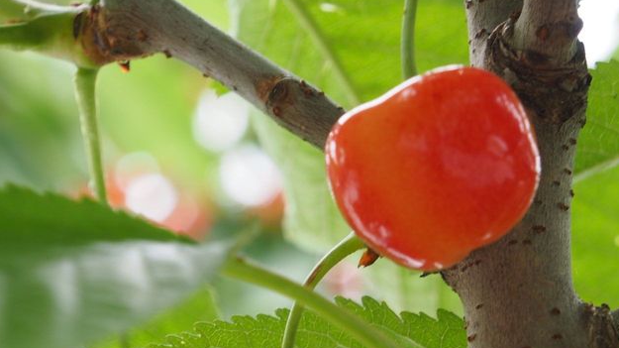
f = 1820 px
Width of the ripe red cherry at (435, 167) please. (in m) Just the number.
0.022

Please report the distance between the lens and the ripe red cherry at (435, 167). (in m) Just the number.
0.191

